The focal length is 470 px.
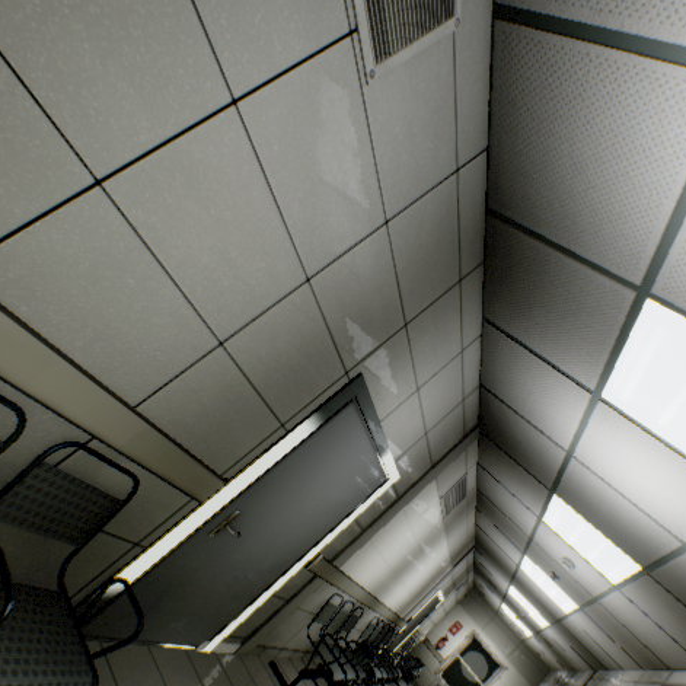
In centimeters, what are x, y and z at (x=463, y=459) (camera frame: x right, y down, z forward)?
(147, 142, 546)

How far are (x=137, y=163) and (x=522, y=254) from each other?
2.07m

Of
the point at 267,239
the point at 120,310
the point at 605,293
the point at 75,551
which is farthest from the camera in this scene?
the point at 605,293

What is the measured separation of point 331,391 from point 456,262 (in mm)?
1111

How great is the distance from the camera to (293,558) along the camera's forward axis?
388cm

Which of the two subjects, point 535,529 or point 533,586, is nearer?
point 535,529

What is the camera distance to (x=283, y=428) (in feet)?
8.98

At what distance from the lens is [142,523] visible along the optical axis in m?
2.42

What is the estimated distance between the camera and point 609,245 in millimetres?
2166

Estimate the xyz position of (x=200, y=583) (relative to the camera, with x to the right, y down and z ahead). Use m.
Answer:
(-0.96, 1.63, 3.12)

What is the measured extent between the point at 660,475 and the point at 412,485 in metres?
2.38

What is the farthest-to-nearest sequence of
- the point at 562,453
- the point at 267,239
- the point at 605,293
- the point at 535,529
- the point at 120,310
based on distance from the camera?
the point at 535,529
the point at 562,453
the point at 605,293
the point at 267,239
the point at 120,310

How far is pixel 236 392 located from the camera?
2.31 metres

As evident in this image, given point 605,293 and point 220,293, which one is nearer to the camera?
point 220,293

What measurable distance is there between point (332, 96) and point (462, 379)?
9.14ft

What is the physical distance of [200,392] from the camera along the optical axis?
7.09 feet

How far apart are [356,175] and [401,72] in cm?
41

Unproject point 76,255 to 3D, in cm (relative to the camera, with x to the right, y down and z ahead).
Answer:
(-82, -26, 152)

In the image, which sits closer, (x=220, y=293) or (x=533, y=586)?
(x=220, y=293)

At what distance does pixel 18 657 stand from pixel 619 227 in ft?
9.30

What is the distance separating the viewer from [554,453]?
395 cm

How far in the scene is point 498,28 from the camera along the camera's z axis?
1987mm

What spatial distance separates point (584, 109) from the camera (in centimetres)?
188
